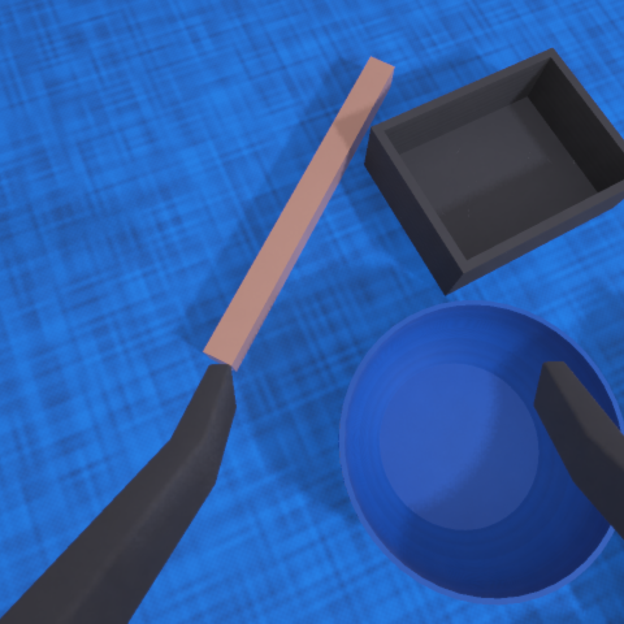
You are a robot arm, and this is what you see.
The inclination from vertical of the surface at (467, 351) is 46 degrees.
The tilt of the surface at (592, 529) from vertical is 8 degrees.
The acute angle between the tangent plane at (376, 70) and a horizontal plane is 0 degrees.
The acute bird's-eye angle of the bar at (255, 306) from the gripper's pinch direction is 64 degrees.
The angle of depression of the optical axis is 74 degrees.
